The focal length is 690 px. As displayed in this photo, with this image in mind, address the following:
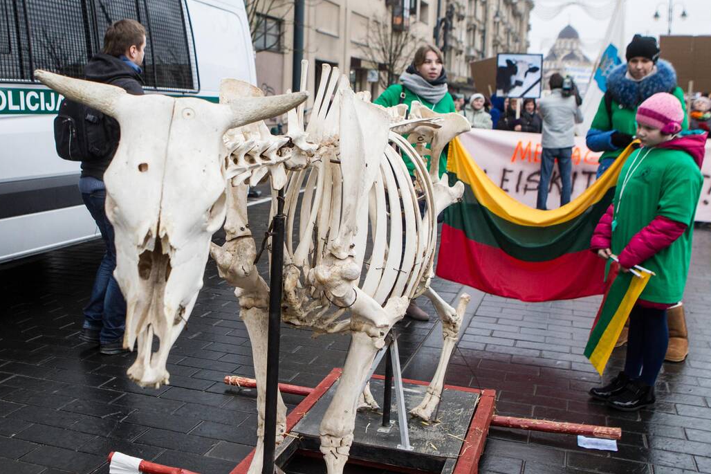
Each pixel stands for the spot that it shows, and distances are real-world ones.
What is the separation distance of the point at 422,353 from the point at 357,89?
1027 inches

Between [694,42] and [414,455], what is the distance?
12145 millimetres

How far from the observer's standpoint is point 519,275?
6119 mm

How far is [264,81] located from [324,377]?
63.6 feet

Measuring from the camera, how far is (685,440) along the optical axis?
4321mm

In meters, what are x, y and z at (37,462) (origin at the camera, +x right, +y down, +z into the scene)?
(-1.74, 1.23, 3.78)

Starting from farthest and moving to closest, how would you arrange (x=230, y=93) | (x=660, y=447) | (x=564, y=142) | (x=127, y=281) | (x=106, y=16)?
1. (x=564, y=142)
2. (x=106, y=16)
3. (x=660, y=447)
4. (x=230, y=93)
5. (x=127, y=281)

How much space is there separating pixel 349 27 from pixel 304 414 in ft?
88.0

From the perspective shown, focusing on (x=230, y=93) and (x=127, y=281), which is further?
(x=230, y=93)

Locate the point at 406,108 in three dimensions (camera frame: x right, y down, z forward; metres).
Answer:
(0.32, -0.80, 4.34)

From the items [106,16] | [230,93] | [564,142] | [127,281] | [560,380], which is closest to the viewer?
[127,281]

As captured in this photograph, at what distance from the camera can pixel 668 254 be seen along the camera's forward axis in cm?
448

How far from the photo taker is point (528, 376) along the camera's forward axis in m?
5.37

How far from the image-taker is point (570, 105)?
449 inches

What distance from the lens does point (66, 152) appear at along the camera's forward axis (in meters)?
4.94

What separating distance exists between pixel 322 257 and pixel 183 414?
2068 millimetres

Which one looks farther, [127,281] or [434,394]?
[434,394]

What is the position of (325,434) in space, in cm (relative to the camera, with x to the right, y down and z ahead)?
(-13, 87, 306)

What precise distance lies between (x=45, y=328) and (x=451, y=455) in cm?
394

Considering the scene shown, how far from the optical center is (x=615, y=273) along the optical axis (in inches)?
188

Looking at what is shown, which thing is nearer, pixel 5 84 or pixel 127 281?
pixel 127 281

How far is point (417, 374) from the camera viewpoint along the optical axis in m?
5.29

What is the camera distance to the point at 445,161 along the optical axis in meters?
6.35
